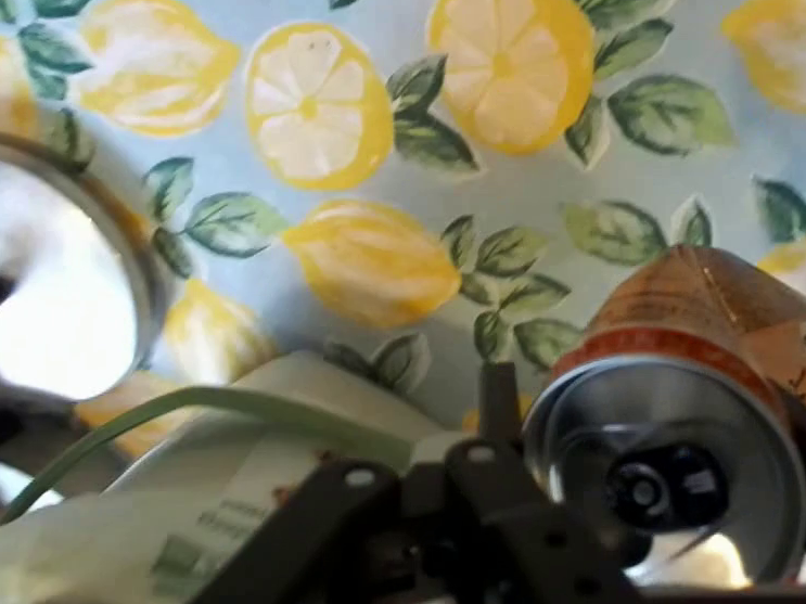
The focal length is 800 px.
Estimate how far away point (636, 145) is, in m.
0.36
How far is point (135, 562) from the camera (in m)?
0.26
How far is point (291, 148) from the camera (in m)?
0.39
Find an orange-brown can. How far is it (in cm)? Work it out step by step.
Location: (660, 451)
Opposite edges: (566, 354), (804, 480)
Apparent size = sqrt((804 - 566)^2 + (480 - 354)^2) = 269 px
True size ≈ 4.4 cm
Depth = focal length * true size / apparent size = 800 * 4.4 / 269 = 13.1 cm
